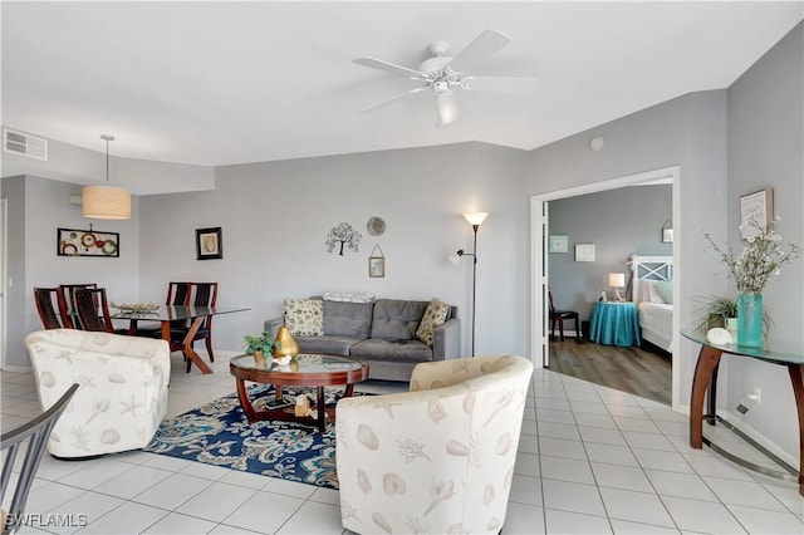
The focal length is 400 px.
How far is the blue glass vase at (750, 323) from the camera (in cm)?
254.9
